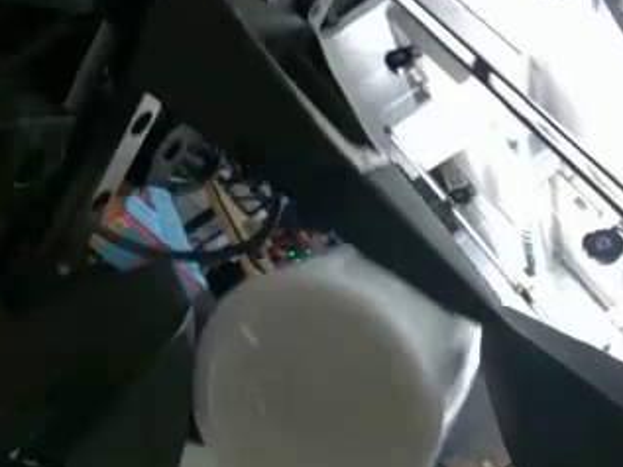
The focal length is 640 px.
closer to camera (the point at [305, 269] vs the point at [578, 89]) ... The point at [305, 269]
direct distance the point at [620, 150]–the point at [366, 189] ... 375.4 cm
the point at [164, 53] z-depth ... 10.1 cm
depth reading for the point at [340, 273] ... 9.6 cm
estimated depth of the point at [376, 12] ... 460.9 cm
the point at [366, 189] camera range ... 10.5 cm
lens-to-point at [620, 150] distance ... 345.3 cm
